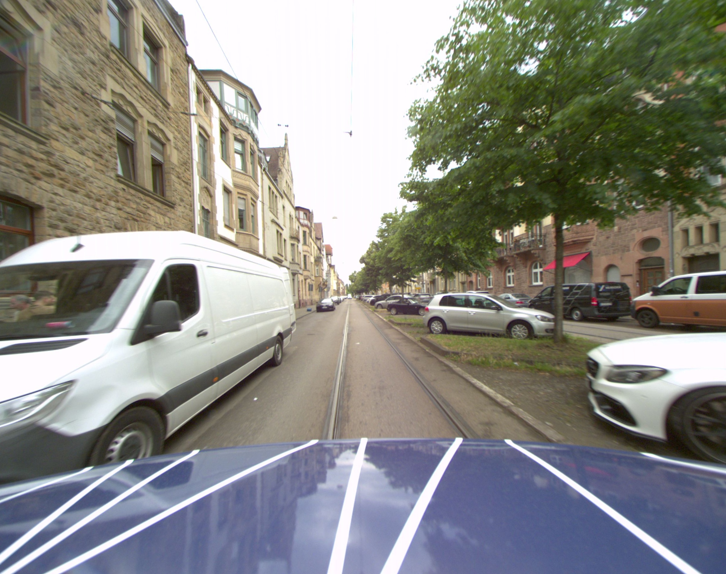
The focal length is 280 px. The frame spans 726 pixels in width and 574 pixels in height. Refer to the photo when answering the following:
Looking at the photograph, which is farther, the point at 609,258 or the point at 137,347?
the point at 609,258

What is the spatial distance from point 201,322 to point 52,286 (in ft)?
4.34

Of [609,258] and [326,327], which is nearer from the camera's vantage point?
[326,327]

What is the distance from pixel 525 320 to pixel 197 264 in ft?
26.6

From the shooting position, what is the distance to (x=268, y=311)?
614cm

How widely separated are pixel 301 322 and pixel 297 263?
1457cm

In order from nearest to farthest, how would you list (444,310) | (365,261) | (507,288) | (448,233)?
(448,233)
(444,310)
(507,288)
(365,261)

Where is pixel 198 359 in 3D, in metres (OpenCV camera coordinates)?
(-1.99, 0.88, 3.39)

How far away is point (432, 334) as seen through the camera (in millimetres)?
9688

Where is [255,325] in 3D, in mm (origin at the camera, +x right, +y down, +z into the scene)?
(-2028, 735, 5291)

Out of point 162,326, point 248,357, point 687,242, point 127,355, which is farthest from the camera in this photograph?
point 687,242

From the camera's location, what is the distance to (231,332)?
14.0ft

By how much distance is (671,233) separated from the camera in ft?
43.6

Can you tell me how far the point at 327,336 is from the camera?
11.7 meters

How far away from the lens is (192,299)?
345 cm

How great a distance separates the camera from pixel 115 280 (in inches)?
108

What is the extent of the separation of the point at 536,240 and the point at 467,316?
18501mm

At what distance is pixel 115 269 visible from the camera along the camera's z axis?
2.83 m

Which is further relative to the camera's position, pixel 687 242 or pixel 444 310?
pixel 687 242

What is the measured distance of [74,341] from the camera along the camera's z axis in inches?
89.4

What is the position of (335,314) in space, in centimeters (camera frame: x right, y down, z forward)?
(-245, 247, 2497)

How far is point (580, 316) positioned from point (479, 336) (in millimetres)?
8177

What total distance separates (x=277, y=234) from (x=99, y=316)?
2348 cm
